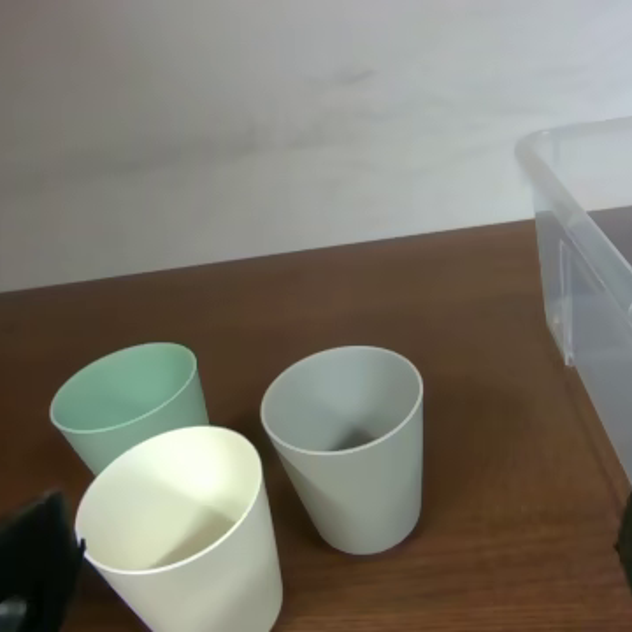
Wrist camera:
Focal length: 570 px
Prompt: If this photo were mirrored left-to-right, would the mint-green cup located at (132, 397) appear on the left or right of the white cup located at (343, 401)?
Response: Right.

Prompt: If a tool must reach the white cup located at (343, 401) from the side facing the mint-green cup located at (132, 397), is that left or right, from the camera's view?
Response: Left.

